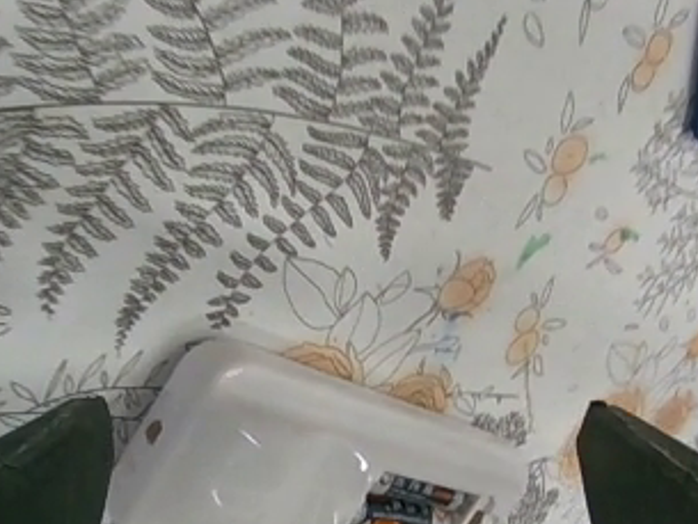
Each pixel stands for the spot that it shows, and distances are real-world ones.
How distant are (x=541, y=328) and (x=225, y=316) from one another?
0.362ft

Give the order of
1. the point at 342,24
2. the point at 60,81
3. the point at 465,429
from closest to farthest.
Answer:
the point at 60,81
the point at 342,24
the point at 465,429

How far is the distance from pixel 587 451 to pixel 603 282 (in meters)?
0.138

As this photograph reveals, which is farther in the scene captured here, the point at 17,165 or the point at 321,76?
the point at 321,76

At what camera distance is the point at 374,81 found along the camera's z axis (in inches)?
7.50

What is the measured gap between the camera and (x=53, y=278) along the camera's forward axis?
169 mm

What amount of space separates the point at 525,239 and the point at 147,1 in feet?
0.415

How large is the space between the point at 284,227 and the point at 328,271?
0.73 inches

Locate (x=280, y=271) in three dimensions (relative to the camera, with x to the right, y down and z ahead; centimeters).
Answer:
(-1.5, 0.2, 20.0)

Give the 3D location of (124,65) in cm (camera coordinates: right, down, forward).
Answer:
(-3.9, -3.4, 15.8)

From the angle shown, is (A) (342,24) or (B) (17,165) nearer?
(B) (17,165)

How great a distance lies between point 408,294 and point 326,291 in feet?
0.086

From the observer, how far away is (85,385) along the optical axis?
0.184m

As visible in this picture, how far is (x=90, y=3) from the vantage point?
15.0cm

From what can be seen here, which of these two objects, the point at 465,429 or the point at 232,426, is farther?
the point at 465,429

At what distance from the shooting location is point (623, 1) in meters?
0.223

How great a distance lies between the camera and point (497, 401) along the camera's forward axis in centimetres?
27.3

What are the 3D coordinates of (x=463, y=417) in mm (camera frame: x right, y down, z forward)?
(34, 47, 266)

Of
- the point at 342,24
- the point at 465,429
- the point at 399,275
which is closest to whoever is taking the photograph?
the point at 342,24

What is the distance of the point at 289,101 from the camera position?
0.594 ft

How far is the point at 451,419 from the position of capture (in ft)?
0.799

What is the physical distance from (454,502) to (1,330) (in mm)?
136

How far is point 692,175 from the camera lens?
276 millimetres
